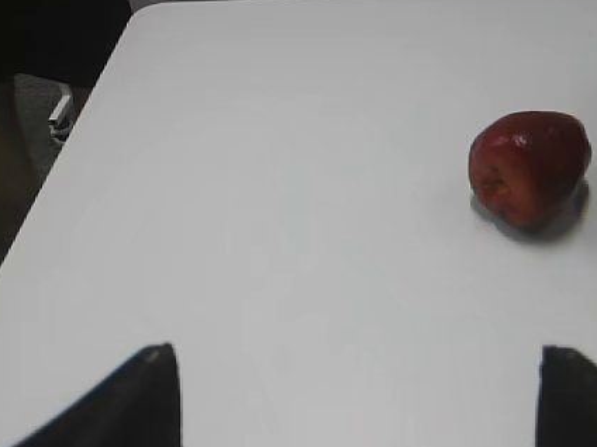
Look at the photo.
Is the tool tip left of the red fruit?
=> yes
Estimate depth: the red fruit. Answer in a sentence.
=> The depth of the red fruit is 42.1 cm.
